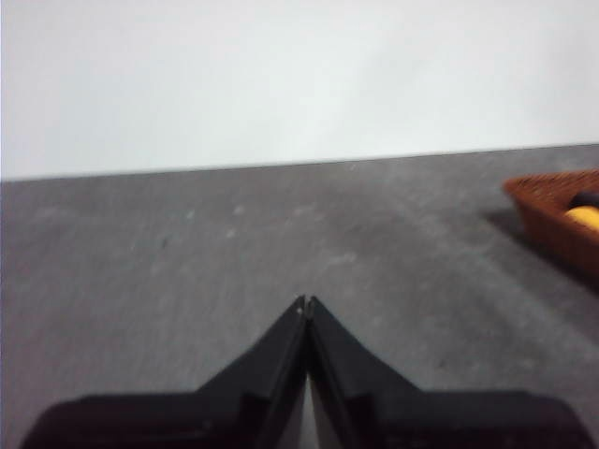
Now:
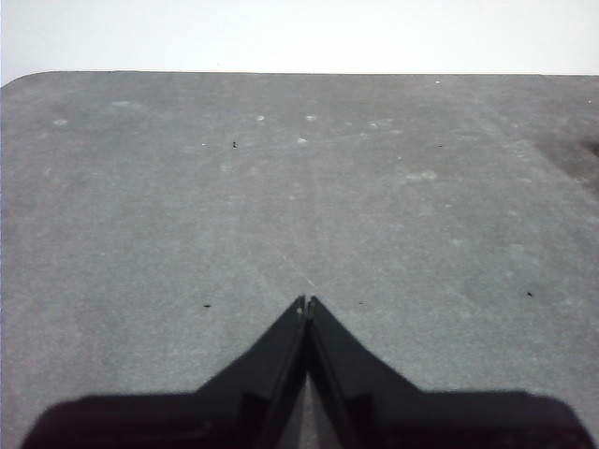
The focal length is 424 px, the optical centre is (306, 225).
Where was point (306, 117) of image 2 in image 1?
[234, 210]
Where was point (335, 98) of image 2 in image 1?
[261, 189]
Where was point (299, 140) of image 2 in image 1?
[228, 234]
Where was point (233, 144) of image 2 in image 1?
[163, 244]
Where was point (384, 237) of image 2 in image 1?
hidden
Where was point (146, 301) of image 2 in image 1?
hidden
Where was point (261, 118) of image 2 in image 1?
[191, 215]
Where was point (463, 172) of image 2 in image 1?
[380, 251]
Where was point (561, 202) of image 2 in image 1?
[464, 271]
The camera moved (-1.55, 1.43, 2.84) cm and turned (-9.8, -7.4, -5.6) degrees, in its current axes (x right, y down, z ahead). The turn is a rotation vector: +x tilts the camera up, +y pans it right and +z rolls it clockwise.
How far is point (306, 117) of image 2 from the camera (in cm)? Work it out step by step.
Match in image 1: (234, 210)
Lens distortion: small
Without the rotation = (234, 210) rotated by (9.8, 7.4, 5.6) degrees = (294, 133)
Disparity in y = 133 − 117 = 16 px
Pixels from centre = 133 − 225 = -92 px
Depth = (focal length × move down − pixels from centre × move ahead) / disparity = (424 × 1.43 − (-92) × 2.84) / 16 = (606.32 − (-261.28)) / 16 = 867.6 / 16 = 54.2 cm
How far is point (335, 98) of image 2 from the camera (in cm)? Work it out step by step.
Match in image 1: (261, 189)
Lens distortion: small
Without the rotation = (261, 189) rotated by (9.8, 7.4, 5.6) degrees = (323, 113)
Disparity in y = 113 − 98 = 15 px
Pixels from centre = 113 − 225 = -112 px
Depth = (focal length × move down − pixels from centre × move ahead) / disparity = (424 × 1.43 − (-112) × 2.84) / 15 = (606.32 − (-318.08)) / 15 = 924.4 / 15 = 61.6 cm
